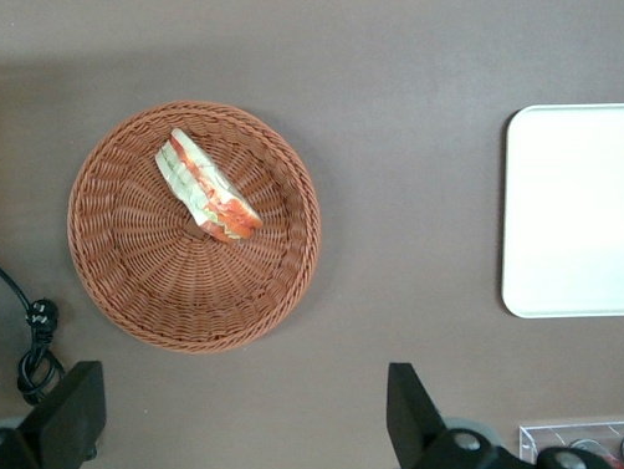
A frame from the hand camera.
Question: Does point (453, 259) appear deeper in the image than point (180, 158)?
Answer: Yes

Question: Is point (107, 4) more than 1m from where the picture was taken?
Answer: No

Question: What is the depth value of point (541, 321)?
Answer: The camera sees point (541, 321) at a depth of 0.638m.

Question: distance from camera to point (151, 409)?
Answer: The z-distance from the camera to point (151, 409) is 0.635m.

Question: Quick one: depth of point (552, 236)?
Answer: Relative to the camera, point (552, 236) sits at a depth of 0.618m.

